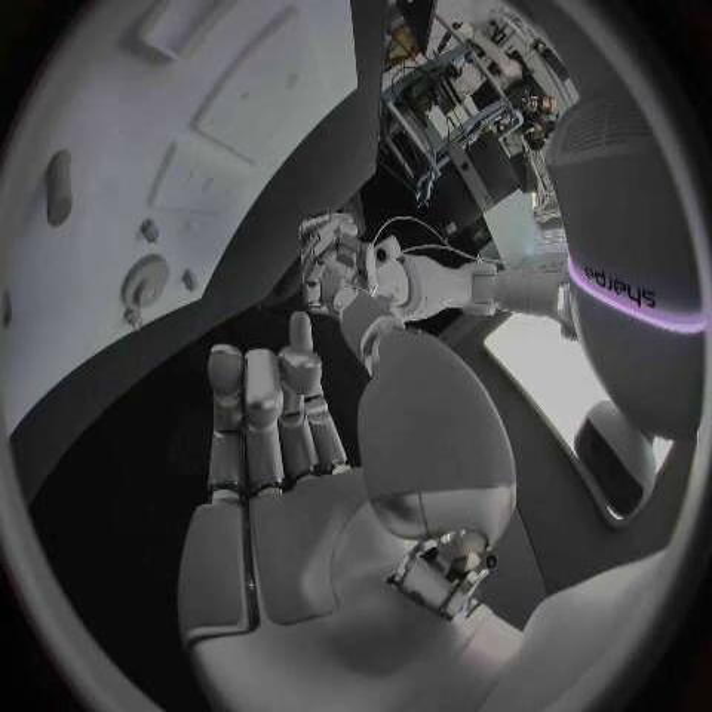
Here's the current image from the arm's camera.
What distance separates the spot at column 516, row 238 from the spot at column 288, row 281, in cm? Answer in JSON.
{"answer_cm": 327.4}
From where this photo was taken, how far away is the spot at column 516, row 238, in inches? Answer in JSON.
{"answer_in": 86.4}
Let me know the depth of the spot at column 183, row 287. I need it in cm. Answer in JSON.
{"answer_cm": 23.3}
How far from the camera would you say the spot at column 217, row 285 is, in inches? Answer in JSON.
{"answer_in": 13.5}
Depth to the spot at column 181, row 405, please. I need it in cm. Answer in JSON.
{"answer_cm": 54.2}
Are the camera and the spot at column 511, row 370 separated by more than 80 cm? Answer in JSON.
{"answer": true}
